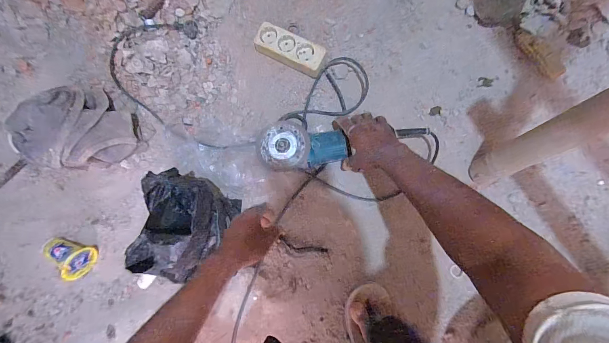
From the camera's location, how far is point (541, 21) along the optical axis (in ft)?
2.145

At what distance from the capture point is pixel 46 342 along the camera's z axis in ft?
2.174

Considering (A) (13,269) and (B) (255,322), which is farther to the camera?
(A) (13,269)

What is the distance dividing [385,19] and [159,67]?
1.738 ft

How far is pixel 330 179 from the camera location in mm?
641

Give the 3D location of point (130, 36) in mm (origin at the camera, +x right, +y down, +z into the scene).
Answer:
(-411, -317, 709)

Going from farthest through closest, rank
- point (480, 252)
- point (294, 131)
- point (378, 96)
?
point (378, 96) → point (294, 131) → point (480, 252)

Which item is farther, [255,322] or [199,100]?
[199,100]

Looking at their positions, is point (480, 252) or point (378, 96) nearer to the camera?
point (480, 252)

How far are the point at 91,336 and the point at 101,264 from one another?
147 millimetres

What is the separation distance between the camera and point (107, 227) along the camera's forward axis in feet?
2.244

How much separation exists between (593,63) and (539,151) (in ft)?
1.133

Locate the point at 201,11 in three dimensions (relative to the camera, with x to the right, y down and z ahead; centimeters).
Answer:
(-24.2, -37.4, 70.4)

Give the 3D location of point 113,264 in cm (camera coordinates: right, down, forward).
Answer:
(-42.8, 20.8, 67.4)

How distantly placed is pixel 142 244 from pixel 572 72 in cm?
92.8

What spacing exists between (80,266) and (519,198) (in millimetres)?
943

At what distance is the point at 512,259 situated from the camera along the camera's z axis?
297 millimetres

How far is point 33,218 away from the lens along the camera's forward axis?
69.7 centimetres

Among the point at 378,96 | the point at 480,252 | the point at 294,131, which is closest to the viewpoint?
the point at 480,252

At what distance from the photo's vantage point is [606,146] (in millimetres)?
637

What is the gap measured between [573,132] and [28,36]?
1.139 meters

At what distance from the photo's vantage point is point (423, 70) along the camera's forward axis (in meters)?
0.662

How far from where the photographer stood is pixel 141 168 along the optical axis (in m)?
0.694
